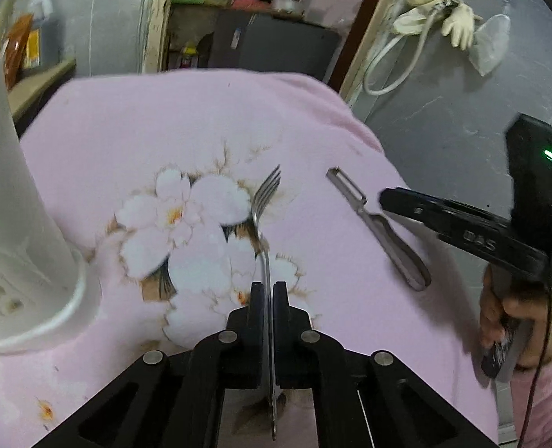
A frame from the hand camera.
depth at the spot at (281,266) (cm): 15.8
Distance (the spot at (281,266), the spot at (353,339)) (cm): 7.0
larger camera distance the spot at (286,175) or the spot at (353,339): spot at (286,175)
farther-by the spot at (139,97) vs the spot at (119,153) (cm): 5.9
